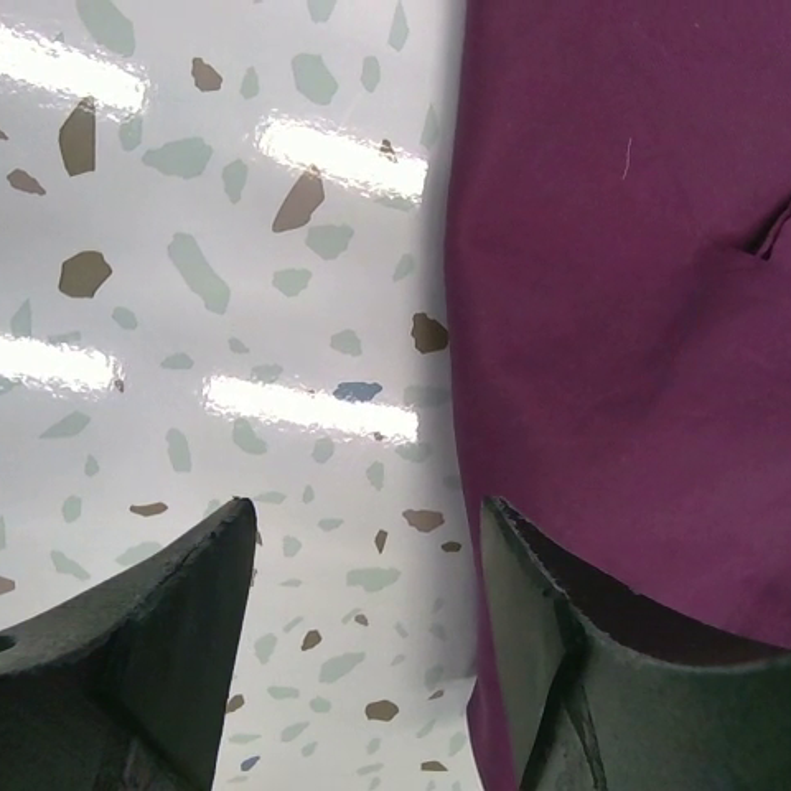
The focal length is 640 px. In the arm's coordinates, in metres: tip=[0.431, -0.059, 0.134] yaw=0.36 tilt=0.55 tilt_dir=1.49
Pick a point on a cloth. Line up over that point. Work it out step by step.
Cloth: at (684, 229)
Spot straight below the gripper: (302, 363)
Error right in the image ≈ 0.161 m
Error up in the image ≈ 0.052 m
Image right, in the arm's axes = (cos(yaw), sin(yaw)) = (cos(0.36), sin(0.36)) = (0.936, 0.352)
Image up, in the arm's axes = (-sin(yaw), cos(yaw)) = (-0.352, 0.936)
Move = error right × image right + error up × image up = 0.161 × (0.936, 0.352) + 0.052 × (-0.352, 0.936) = (0.132, 0.105) m
New position = tip + move = (0.431, -0.059) + (0.132, 0.105) = (0.563, 0.046) m
Distance to move = √(0.132² + 0.105²) = 0.169 m
Lined up to begin with (within 0.02 m)? 0.169 ≥ 0.02, so no
